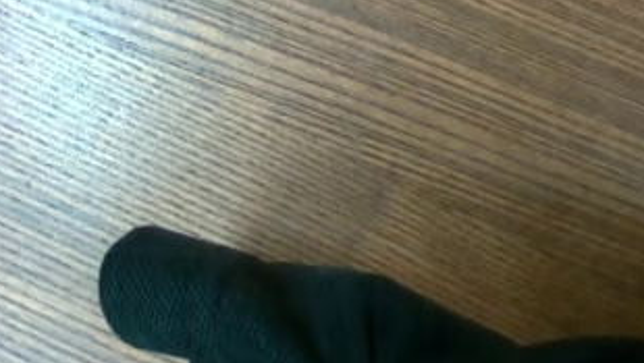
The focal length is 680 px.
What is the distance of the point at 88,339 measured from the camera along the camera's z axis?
169 mm

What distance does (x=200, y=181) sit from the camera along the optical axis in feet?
0.556

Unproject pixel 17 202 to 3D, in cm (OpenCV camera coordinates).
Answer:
(-7.5, 0.5, 16.9)

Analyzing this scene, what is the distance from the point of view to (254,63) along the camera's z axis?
6.71 inches

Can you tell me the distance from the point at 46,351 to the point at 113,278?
2.5 cm

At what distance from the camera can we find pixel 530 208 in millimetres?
170

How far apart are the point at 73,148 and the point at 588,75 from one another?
5.18 inches

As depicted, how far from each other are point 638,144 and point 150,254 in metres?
0.127

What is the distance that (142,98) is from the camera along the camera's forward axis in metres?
0.170

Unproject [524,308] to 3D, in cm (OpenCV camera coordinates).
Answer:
(5.2, 3.3, 17.0)

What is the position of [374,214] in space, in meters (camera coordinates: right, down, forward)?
(0.014, 0.008, 0.170)

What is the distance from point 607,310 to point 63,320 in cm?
13.8

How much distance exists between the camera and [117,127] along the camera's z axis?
0.169 meters

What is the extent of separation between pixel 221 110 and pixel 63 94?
0.039 metres

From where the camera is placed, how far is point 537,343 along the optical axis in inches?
6.69

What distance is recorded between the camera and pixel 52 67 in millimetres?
170

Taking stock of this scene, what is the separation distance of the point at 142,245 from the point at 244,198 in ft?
0.090

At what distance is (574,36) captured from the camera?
0.562 ft
